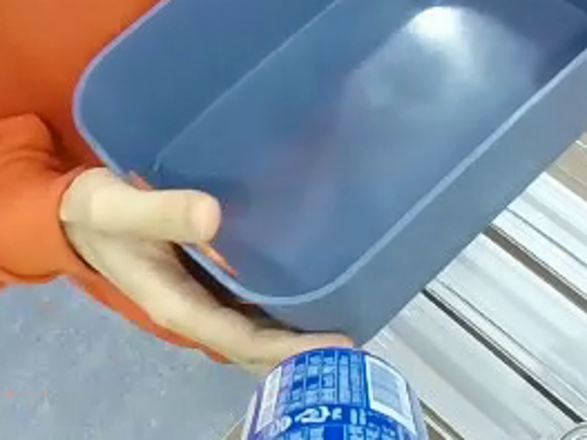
<question>How far from the camera would you say the dispenser at (559, 287) is?</question>
<answer>60.7 centimeters</answer>
<question>From where this photo was taken, how far away is the spot at (271, 240)?</question>
<answer>45.0 centimeters</answer>
<question>For my depth test, please say which of the spot at (568, 340) and the spot at (518, 30) is the farther object.</question>
<answer>the spot at (568, 340)</answer>
<question>What's the camera's distance to the spot at (358, 152)?</question>
<answer>46.1 centimeters</answer>
<question>Is the spot at (248, 65) nearer the camera than the spot at (92, 83), or is it the reverse?</question>
<answer>the spot at (92, 83)</answer>
<question>What's the distance between the dispenser at (559, 287) and the spot at (518, 30)?</question>
<answer>22.9 centimeters</answer>
<question>What's the depth of the spot at (440, 123) in this frame?</question>
<answer>45.6 centimeters</answer>
<question>Taking depth into account, what's the distance between the spot at (440, 123) and the spot at (248, 65)?</question>
<answer>12.3 centimeters</answer>
